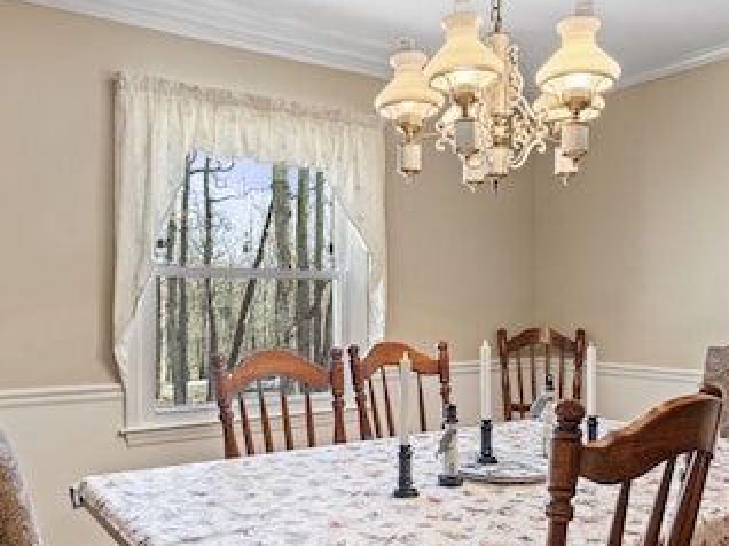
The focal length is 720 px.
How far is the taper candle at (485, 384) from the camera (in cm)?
203.5
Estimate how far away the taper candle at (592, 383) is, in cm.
198.1
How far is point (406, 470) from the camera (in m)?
1.726
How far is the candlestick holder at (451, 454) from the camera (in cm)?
185.4
